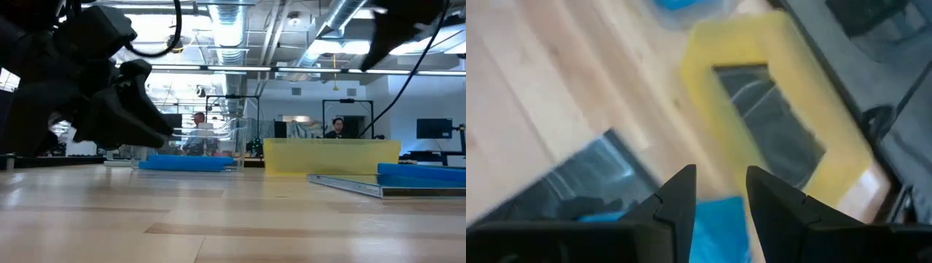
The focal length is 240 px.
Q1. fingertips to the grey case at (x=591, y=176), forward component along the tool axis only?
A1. 10.6 cm

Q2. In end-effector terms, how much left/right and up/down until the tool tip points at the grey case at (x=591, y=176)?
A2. left 11.8 cm, then down 6.4 cm

